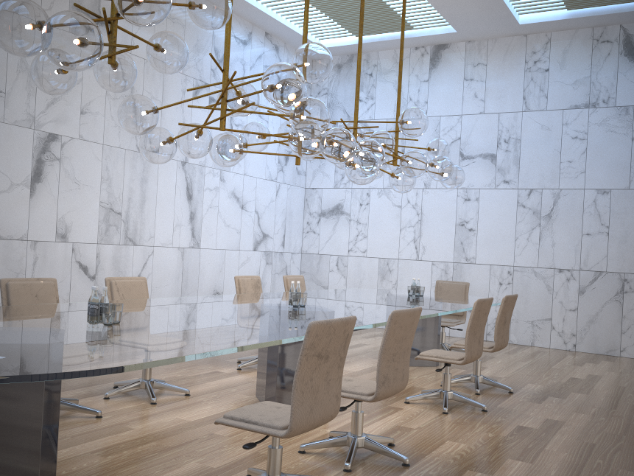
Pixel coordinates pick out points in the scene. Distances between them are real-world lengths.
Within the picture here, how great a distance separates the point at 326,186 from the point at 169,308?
25.3 feet

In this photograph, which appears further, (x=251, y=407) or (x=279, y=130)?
(x=279, y=130)

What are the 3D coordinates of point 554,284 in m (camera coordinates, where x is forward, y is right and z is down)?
(10.24, 3.71, 0.72)

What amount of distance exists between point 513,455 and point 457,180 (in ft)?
11.3

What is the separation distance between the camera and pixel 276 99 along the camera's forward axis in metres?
4.15

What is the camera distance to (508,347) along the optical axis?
1007 centimetres

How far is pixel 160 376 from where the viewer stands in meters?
6.42

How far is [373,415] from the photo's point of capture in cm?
536

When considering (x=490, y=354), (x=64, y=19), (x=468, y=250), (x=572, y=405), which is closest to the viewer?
(x=64, y=19)

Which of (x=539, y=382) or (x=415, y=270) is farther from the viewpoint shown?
(x=415, y=270)

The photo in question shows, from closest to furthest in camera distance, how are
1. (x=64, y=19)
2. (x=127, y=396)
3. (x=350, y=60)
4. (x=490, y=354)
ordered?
(x=64, y=19) → (x=127, y=396) → (x=490, y=354) → (x=350, y=60)

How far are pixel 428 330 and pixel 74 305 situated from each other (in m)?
4.50

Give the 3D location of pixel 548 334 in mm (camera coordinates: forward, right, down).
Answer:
(10245, 3640, 1509)

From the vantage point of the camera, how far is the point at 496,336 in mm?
6452

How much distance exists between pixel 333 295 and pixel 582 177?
5037mm

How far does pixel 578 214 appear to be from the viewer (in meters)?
10.1

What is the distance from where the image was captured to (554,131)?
33.9ft

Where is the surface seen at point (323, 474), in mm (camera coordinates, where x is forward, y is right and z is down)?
(3877, 39, 1409)

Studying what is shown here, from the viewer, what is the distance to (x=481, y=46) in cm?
1099

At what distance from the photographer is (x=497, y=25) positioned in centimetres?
1028

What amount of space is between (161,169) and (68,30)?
619cm

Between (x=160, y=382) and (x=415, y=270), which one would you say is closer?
(x=160, y=382)

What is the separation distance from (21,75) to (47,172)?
109 centimetres
